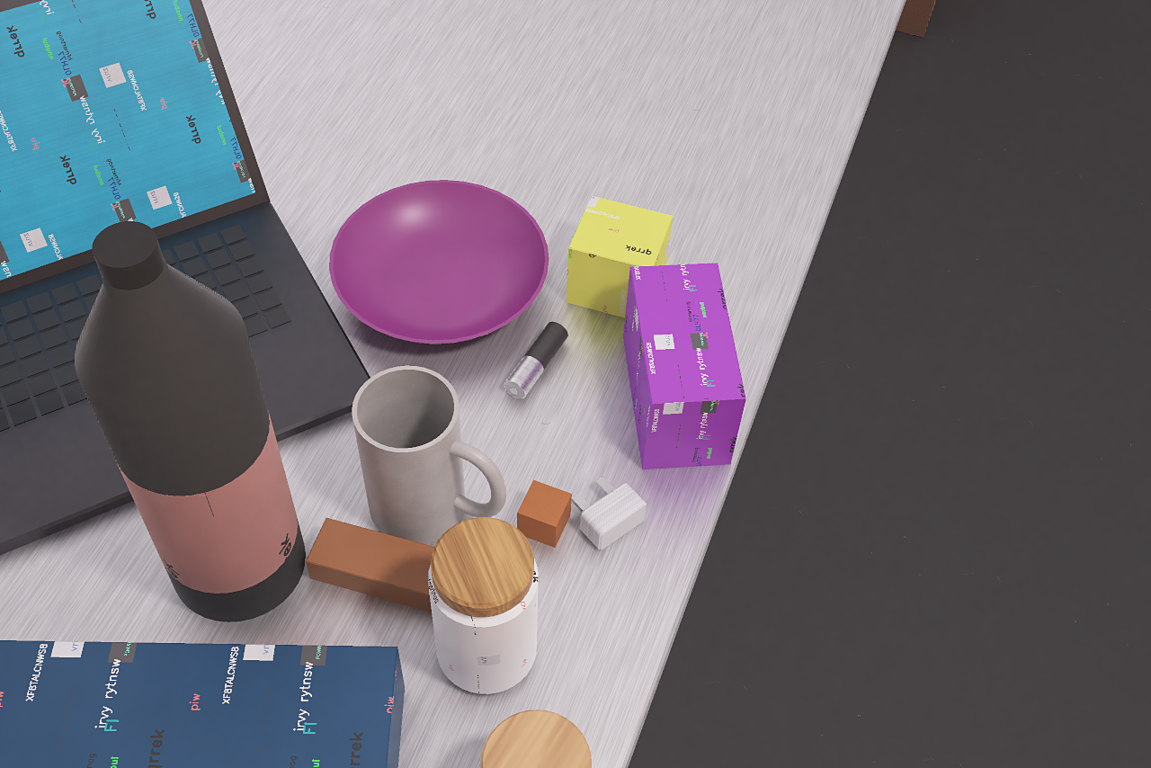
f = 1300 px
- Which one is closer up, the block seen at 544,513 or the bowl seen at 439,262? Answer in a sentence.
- The nearer to the camera, of the block seen at 544,513 and the bowl seen at 439,262, is the block.
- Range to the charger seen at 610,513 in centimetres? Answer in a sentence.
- From the lens, the charger seen at 610,513 is about 86.9 cm away.
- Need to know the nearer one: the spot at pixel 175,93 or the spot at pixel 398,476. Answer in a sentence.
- Looking at the spot at pixel 175,93 and the spot at pixel 398,476, what sits nearer the lens is the spot at pixel 398,476.
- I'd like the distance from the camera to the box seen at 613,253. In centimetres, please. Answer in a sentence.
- The box seen at 613,253 appears at a camera distance of 95.7 cm.
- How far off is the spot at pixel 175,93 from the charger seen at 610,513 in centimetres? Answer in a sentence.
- The vector from the charger seen at 610,513 to the spot at pixel 175,93 has a length of 46.7 cm.
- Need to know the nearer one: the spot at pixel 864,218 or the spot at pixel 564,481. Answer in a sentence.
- Of the spot at pixel 864,218 and the spot at pixel 564,481, the one in front from the camera's view is the spot at pixel 564,481.
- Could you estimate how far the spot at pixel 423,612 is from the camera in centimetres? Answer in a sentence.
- Looking through the camera, the spot at pixel 423,612 is about 84.8 cm away.
